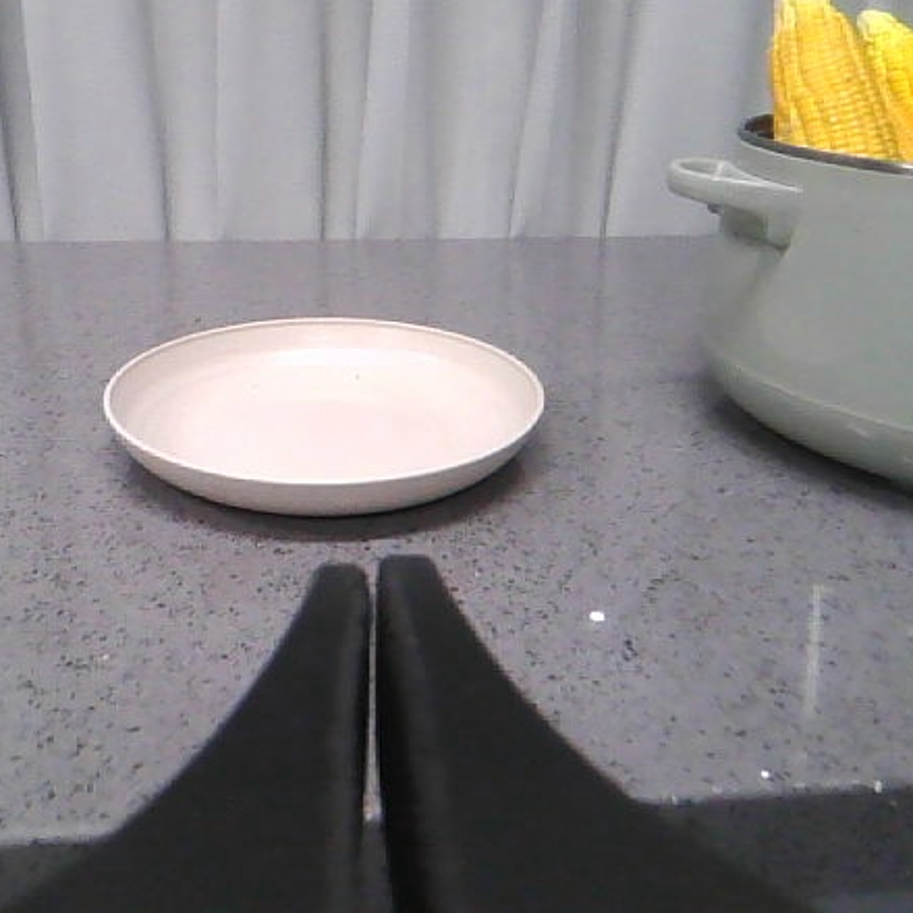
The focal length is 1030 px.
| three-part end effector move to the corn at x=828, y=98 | 20.8 cm to the right; 1.6 cm up; 36.4 cm forward |
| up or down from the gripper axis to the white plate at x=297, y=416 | down |
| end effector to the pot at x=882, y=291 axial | 27.4 cm |
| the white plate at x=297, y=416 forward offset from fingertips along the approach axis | 34.3 cm |
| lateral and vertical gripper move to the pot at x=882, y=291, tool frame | 20.0 cm to the right; 4.5 cm down |
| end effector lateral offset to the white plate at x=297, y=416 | 2.9 cm to the left |
